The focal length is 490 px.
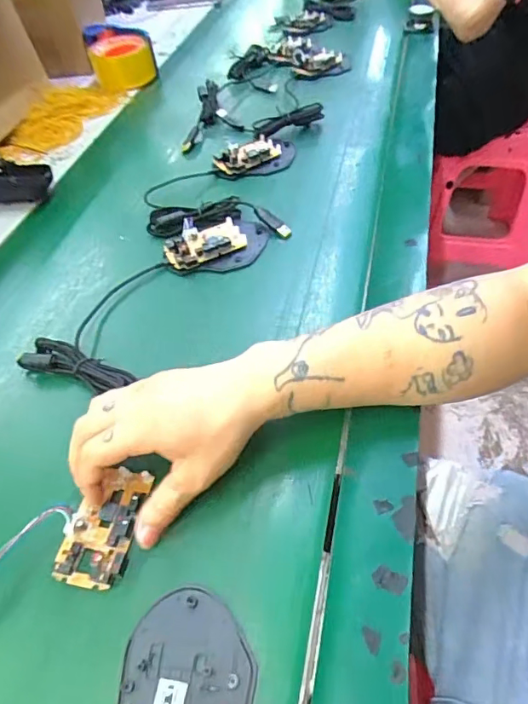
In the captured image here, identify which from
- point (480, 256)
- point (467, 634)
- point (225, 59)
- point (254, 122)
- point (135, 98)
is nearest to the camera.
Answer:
point (467, 634)

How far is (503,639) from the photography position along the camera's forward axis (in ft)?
1.294

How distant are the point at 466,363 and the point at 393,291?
14.2 centimetres

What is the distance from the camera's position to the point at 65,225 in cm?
58.5

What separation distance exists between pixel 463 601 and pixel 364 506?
0.622 feet

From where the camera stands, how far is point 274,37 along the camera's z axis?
0.912 metres

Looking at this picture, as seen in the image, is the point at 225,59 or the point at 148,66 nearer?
the point at 148,66

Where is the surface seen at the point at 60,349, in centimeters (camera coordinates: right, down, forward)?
(-17.7, -0.3, 43.0)

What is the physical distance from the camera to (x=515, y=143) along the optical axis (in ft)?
3.900

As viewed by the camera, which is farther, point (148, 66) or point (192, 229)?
point (148, 66)

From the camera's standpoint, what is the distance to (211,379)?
1.109 ft

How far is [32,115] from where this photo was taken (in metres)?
0.778

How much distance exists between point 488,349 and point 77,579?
309mm

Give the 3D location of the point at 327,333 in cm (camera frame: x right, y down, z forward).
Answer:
(4.6, -1.3, 35.5)

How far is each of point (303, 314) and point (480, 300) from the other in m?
0.157

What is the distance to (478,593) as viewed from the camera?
1.406 ft

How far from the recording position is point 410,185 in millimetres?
575

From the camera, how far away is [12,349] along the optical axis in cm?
45.7

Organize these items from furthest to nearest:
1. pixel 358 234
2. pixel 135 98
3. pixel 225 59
pixel 225 59
pixel 135 98
pixel 358 234

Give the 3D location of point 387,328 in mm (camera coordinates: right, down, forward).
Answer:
(87, -16, 348)

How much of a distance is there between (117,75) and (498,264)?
1.156 meters

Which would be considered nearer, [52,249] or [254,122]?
[52,249]

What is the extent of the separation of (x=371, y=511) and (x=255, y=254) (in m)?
0.287
